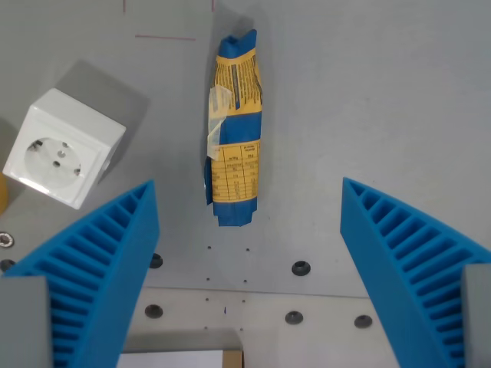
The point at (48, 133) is 5 centimeters above the work surface.
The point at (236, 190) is 3 centimeters above the work surface.
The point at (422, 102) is 0 centimeters above the work surface.
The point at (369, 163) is 0 centimeters above the work surface.
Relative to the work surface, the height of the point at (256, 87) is 2 centimeters.
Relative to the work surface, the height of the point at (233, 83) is 3 centimeters.
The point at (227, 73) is 3 centimeters above the work surface.
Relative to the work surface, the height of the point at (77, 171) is 4 centimeters.
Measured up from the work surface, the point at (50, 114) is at 4 centimeters.
